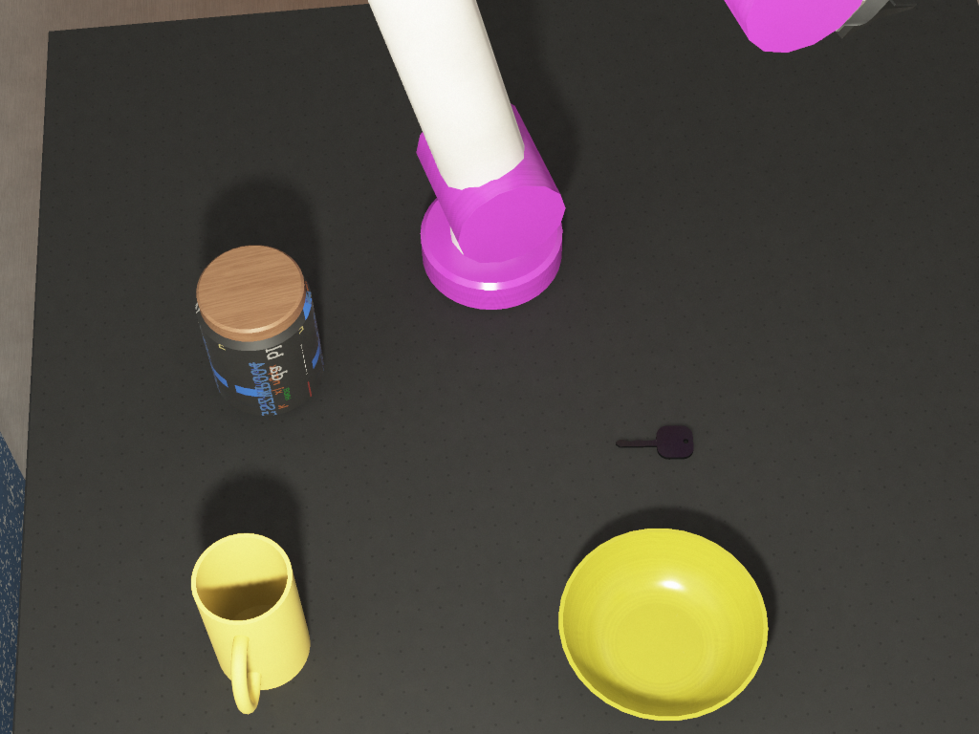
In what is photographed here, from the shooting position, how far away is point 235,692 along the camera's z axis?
111.5 centimetres

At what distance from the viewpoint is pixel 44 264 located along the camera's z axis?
140.1 centimetres

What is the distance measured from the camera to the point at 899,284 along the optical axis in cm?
137.4

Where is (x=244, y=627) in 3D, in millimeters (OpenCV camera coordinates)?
(-159, 169, 1109)

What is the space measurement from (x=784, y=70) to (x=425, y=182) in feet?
1.096

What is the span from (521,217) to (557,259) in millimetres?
89

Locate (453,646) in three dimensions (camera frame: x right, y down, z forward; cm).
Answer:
(-2.5, 19.8, 121.3)

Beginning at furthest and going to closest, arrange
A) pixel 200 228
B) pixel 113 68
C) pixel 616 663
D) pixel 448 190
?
pixel 113 68 > pixel 200 228 > pixel 448 190 > pixel 616 663

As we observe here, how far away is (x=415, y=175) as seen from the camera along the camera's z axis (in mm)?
1444

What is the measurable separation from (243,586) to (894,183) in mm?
638

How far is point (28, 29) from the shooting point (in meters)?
2.739

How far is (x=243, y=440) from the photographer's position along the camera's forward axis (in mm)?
1308

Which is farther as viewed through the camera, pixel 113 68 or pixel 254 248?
pixel 113 68

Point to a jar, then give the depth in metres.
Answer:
[259, 330], 1.222 metres

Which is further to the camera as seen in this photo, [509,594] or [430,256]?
[430,256]

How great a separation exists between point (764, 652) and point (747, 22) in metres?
0.420

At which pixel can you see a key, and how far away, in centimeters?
(666, 442), 129.6 centimeters

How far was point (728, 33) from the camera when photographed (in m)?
1.524

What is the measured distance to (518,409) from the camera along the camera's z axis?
4.323 ft
